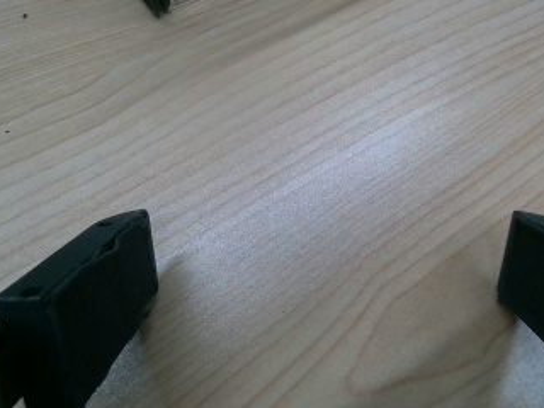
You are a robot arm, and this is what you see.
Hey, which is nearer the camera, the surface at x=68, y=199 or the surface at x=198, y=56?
The surface at x=68, y=199.
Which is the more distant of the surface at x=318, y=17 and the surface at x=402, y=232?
The surface at x=318, y=17.
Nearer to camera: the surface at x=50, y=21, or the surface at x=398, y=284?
The surface at x=398, y=284.
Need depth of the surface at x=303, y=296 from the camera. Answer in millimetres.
Around 98 mm.
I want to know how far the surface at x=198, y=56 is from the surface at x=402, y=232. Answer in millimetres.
Around 97 mm.
